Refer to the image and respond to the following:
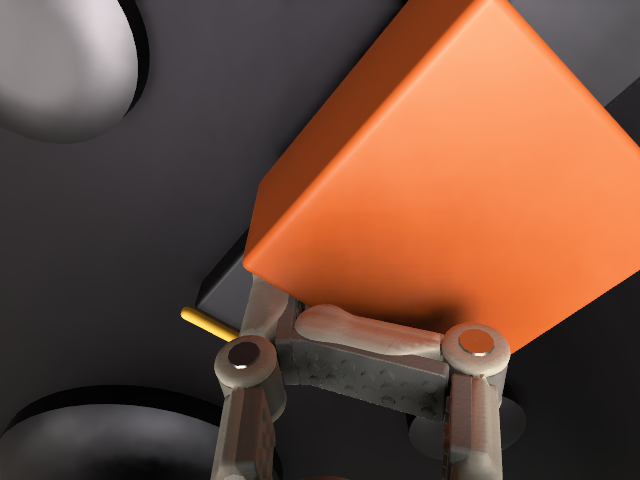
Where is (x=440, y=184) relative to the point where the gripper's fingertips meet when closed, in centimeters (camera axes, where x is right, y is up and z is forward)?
(1.9, 2.5, -3.1)

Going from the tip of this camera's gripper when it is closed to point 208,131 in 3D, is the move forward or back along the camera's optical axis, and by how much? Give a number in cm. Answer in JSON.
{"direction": "forward", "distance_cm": 1.8}

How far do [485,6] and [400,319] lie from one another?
67 mm

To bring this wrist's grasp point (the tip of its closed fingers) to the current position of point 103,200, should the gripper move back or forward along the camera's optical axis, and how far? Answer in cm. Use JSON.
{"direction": "forward", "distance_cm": 3.1}

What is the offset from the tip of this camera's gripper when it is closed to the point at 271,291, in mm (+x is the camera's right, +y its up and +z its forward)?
(-15, 2, -9)

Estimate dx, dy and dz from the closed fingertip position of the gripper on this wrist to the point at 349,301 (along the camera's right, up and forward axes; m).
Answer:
(0.003, 0.000, -0.014)

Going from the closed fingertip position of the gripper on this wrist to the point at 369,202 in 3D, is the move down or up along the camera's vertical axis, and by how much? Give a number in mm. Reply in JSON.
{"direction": "up", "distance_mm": 21}

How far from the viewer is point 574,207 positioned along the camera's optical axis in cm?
9.1

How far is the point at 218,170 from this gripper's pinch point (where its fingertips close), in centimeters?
5.7

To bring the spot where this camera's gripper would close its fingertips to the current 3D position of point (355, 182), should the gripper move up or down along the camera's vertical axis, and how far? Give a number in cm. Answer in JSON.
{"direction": "up", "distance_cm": 2.5}

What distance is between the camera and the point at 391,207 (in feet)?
0.298

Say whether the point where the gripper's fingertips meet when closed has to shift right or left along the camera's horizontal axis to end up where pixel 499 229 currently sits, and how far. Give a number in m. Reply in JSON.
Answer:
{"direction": "right", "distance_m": 0.033}

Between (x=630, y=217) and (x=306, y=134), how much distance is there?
7.3cm

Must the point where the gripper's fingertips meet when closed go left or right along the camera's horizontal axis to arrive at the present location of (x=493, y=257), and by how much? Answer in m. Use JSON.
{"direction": "right", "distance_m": 0.033}

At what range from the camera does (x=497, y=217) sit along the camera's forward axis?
0.303 feet

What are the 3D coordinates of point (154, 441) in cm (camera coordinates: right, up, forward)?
(-7.1, -8.6, 19.6)

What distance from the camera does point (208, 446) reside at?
8.00 inches

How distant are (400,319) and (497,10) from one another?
66 millimetres

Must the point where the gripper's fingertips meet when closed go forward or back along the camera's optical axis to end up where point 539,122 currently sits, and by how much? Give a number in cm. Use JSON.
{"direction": "back", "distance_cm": 3.8}

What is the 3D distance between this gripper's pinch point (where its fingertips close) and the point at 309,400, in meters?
0.109
